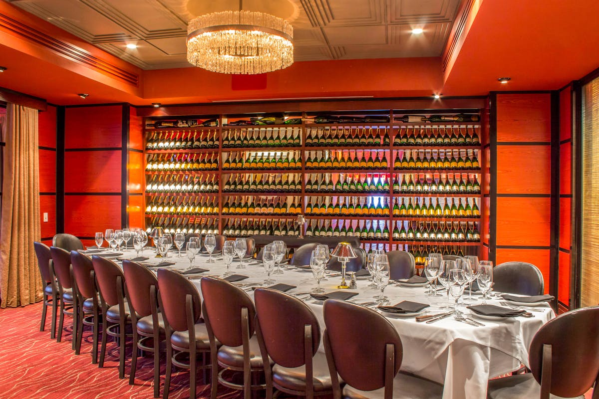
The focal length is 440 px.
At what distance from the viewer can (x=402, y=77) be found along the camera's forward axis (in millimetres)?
5359

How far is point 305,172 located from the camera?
20.4 feet

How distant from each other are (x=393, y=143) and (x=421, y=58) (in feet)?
3.73

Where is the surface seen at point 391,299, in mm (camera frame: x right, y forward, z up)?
(516, 2486, -566)

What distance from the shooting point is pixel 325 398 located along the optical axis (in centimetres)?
285

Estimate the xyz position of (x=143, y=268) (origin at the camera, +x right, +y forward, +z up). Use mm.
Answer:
(-1000, 2832, -440)

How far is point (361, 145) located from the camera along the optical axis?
5988 millimetres

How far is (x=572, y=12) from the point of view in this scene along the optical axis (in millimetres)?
3037

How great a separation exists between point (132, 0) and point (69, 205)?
3.72 meters

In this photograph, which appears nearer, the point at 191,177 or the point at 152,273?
the point at 152,273

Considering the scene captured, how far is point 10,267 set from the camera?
17.8ft

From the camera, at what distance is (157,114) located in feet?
21.1

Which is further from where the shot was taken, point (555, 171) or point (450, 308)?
point (555, 171)

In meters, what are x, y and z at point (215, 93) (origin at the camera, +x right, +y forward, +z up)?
(-1.08, 5.70, 1.37)

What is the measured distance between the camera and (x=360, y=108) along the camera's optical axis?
591 centimetres

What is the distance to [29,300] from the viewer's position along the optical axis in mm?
5570

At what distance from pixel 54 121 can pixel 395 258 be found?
17.7 feet

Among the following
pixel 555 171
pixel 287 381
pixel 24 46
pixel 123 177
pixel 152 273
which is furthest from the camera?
pixel 123 177

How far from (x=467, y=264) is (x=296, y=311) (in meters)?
0.94

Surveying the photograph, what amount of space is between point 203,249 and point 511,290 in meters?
3.02

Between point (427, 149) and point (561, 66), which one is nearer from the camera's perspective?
point (561, 66)

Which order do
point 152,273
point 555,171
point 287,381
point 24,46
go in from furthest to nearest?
1. point 555,171
2. point 24,46
3. point 152,273
4. point 287,381

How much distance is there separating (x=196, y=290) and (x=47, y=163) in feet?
16.4
